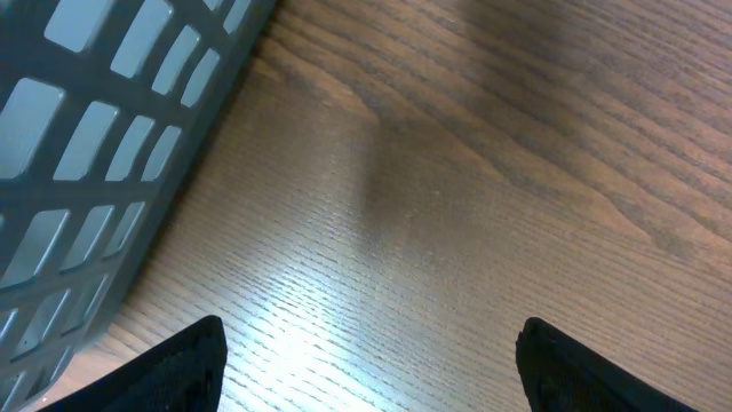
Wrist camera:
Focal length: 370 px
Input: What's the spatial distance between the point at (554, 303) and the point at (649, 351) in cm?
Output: About 5.7 centimeters.
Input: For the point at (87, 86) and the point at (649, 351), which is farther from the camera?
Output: The point at (649, 351).
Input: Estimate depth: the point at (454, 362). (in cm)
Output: About 20.6 centimeters.
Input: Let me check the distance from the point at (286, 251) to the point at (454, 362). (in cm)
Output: About 11.3 centimeters.
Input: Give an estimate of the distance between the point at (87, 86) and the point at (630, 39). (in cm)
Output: About 24.9 centimeters.
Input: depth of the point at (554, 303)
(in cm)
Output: About 20.4 centimeters.
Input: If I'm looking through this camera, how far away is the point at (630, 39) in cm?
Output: About 20.1 centimeters.
